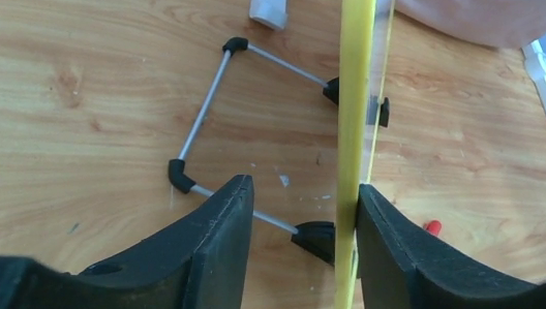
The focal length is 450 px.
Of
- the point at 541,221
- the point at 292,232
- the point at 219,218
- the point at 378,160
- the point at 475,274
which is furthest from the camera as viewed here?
the point at 541,221

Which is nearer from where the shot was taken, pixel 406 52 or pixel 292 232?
pixel 292 232

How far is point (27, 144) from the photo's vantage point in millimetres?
274

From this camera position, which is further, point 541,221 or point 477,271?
point 541,221

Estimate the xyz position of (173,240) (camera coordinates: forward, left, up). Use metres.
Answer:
(0.095, 0.020, -0.018)

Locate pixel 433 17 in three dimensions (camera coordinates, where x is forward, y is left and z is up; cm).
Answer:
(55.7, -20.8, 17.8)

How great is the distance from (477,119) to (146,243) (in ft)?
1.843

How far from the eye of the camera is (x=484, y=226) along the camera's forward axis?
0.473m

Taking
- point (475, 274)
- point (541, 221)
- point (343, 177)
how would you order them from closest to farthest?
point (475, 274) → point (343, 177) → point (541, 221)

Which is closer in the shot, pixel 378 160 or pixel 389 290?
pixel 389 290

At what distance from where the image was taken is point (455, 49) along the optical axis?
618 mm

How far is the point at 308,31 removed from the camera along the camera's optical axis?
1.508ft

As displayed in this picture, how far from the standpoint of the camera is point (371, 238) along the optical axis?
110 millimetres

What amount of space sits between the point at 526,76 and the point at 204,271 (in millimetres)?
785

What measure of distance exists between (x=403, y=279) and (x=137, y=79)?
293 mm

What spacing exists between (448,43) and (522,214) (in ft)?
0.836

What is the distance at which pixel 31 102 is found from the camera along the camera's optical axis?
0.934 feet

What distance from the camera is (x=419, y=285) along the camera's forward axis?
6.8cm

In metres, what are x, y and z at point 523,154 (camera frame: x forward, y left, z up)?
(0.593, -0.347, 0.000)

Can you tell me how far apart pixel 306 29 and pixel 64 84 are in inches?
9.79

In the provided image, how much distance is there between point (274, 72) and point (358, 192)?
0.949ft

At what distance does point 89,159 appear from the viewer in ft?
0.947

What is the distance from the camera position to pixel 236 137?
0.354 m
